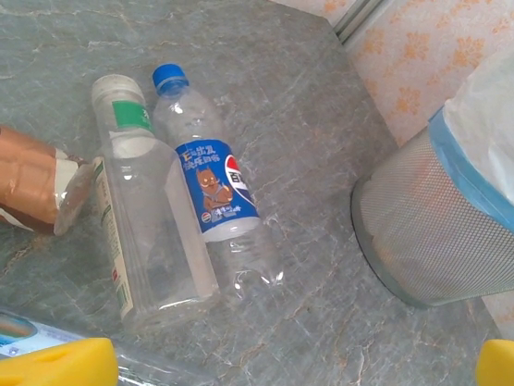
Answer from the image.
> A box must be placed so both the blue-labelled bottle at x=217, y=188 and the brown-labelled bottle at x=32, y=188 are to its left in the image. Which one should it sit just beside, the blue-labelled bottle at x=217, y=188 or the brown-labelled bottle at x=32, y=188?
The blue-labelled bottle
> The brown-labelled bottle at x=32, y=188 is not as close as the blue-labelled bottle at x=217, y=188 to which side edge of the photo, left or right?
Right
